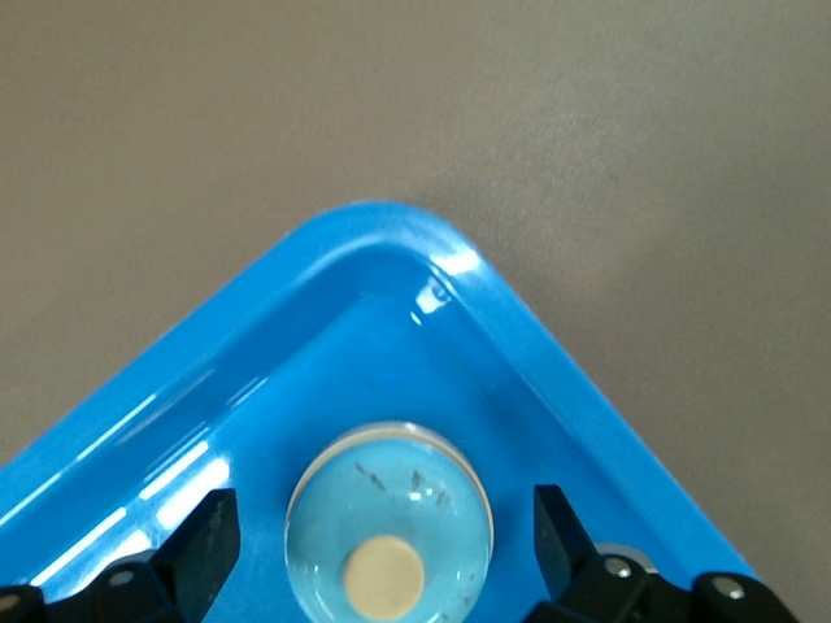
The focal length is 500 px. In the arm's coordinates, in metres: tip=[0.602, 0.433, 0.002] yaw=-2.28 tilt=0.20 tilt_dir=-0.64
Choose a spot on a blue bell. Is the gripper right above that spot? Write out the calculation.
Blue bell: pixel (388, 525)
Going straight down, the gripper lands at: (385, 496)
Error right in the image: about 0.004 m
Error up in the image: about 0.000 m
Image right, in the arm's axes = (cos(yaw), sin(yaw)) = (cos(-2.28), sin(-2.28)) = (-0.651, -0.759)
Image up, in the arm's axes = (-sin(yaw), cos(yaw)) = (0.759, -0.651)
Move = error right * image right + error up * image up = 0.004 * (-0.651, -0.759) + 0.000 * (0.759, -0.651) = (-0.003, -0.003) m
Goal = tip + move = (0.602, 0.433) + (-0.003, -0.003) = (0.599, 0.430) m
Length of the move = sqrt((-0.003)^2 + (-0.003)^2) = 0.004 m
Lined up (within 0.02 m)? 0.004 < 0.02, so yes
